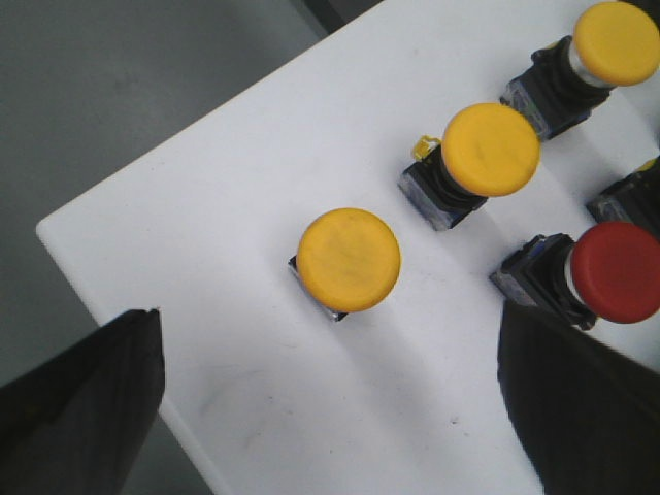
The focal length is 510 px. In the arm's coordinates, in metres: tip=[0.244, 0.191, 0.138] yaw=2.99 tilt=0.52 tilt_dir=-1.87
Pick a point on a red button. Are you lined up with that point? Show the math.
Red button: at (615, 260)
Going straight down, the gripper lands at: (297, 336)
Error right in the image ≈ 0.113 m
Error up in the image ≈ 0.035 m
Image right, in the arm's axes = (cos(yaw), sin(yaw)) = (cos(2.99), sin(2.99)) = (-0.989, 0.151)
Image up, in the arm's axes = (-sin(yaw), cos(yaw)) = (-0.151, -0.989)
Move = error right × image right + error up × image up = 0.113 × (-0.989, 0.151) + 0.035 × (-0.151, -0.989) = (-0.117, -0.018) m
Target = tip + move = (0.244, 0.191) + (-0.117, -0.018) = (0.127, 0.173) m
Length of the move = √((-0.117)² + (-0.018)²) = 0.118 m
Lined up (within 0.02 m)? 0.118 ≥ 0.02, so no
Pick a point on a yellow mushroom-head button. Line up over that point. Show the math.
Yellow mushroom-head button: at (615, 35)
Going straight down, the gripper lands at: (297, 336)
Error right in the image ≈ 0.122 m
Error up in the image ≈ 0.130 m
Image right, in the arm's axes = (cos(yaw), sin(yaw)) = (cos(2.99), sin(2.99)) = (-0.989, 0.151)
Image up, in the arm's axes = (-sin(yaw), cos(yaw)) = (-0.151, -0.989)
Move = error right × image right + error up × image up = 0.122 × (-0.989, 0.151) + 0.130 × (-0.151, -0.989) = (-0.140, -0.110) m
Target = tip + move = (0.244, 0.191) + (-0.140, -0.110) = (0.104, 0.081) m
Length of the move = √((-0.140)² + (-0.110)²) = 0.178 m
Lined up before the move (within 0.02 m)? 0.178 ≥ 0.02, so no
